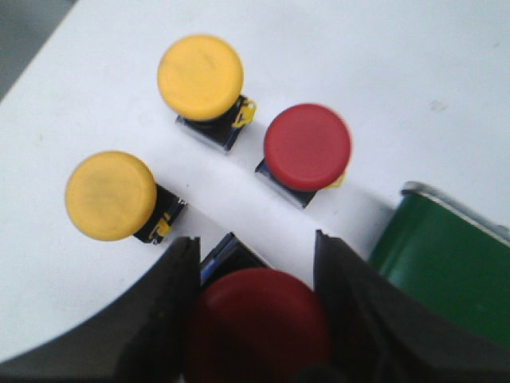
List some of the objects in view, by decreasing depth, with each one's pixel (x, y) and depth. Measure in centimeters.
yellow cylinder: [200, 76]; 17.7 cm
green box: [452, 260]; 16.8 cm
yellow cylinder: [111, 195]; 16.7 cm

